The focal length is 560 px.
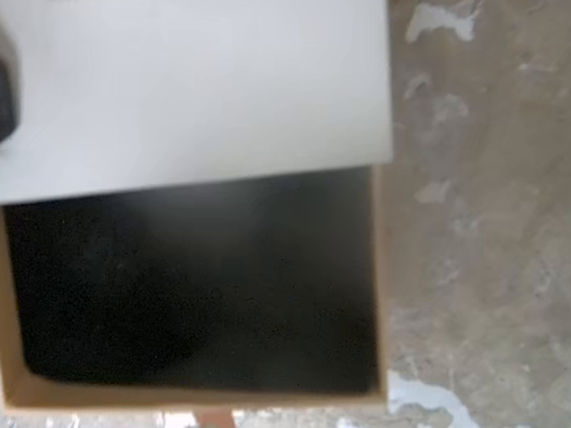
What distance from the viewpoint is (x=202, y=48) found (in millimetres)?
109

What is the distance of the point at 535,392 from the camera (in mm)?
166

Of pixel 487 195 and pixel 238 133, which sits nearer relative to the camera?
pixel 238 133

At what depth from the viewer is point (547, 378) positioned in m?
0.166

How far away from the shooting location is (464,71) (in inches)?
5.98

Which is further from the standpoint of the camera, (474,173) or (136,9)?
(474,173)

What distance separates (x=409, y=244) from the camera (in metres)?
0.157

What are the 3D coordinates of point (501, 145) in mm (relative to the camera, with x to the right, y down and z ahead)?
(51, -16, 155)

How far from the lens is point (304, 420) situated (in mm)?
162

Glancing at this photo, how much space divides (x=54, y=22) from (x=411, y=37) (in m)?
0.088

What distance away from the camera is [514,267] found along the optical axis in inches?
6.32

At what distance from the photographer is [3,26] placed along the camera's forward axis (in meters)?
0.104

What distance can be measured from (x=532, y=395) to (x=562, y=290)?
0.028 meters

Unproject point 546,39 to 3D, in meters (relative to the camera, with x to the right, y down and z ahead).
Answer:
(0.060, -0.039, 0.153)

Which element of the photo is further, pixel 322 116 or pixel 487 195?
pixel 487 195

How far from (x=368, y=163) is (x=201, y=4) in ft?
0.144

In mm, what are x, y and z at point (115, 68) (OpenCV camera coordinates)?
(-34, -27, 107)

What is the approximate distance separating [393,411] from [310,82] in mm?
94

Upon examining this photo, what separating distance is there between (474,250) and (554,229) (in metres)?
0.019

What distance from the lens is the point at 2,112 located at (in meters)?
0.103

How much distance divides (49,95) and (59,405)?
0.219ft
